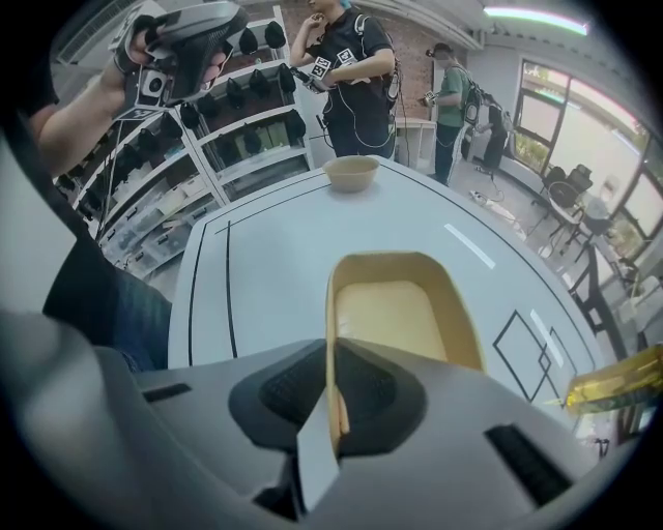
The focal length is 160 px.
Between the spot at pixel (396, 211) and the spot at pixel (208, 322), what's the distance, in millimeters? 345
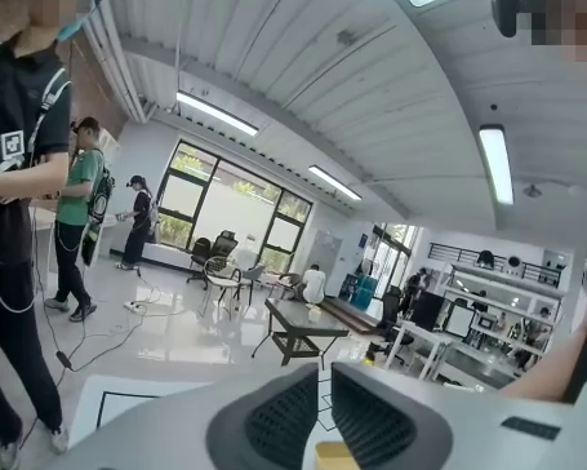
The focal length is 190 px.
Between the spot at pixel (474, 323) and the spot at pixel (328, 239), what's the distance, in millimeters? 3739
